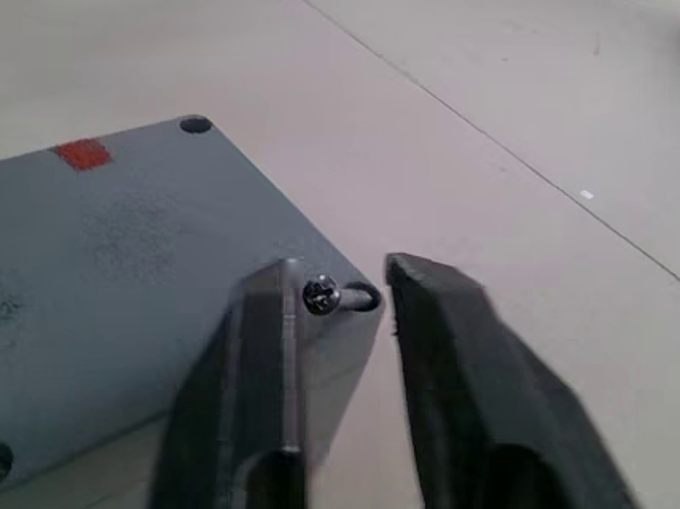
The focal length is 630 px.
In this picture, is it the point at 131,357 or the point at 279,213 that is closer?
the point at 131,357

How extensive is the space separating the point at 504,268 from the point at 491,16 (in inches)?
9.25

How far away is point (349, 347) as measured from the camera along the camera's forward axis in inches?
4.59

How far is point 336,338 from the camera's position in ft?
0.361

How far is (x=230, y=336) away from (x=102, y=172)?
57mm

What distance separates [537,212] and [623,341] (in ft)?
0.210

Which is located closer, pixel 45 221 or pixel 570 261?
pixel 45 221

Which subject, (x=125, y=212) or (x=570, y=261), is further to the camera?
(x=570, y=261)

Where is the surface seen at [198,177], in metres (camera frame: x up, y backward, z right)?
(0.016, -0.129, -0.030)

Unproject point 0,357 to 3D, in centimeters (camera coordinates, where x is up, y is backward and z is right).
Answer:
(-1.5, -8.8, -5.1)

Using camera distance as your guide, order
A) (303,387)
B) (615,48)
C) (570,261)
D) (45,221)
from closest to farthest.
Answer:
(303,387) < (45,221) < (570,261) < (615,48)

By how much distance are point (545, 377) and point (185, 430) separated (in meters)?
0.042

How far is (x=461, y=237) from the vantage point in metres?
0.226

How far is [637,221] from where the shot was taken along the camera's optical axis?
0.847 ft

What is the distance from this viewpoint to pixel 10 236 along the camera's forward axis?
10.6cm

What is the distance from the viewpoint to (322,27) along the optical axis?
337 mm

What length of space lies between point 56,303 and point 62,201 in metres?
0.027

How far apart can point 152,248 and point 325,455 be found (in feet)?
0.161

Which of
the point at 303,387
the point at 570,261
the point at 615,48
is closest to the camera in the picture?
the point at 303,387

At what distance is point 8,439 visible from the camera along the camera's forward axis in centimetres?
8.0

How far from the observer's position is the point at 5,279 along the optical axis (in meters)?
0.099

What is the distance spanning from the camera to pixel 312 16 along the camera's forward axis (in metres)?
0.348

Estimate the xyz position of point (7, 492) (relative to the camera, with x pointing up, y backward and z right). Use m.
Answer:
(-0.031, -0.078, -0.044)
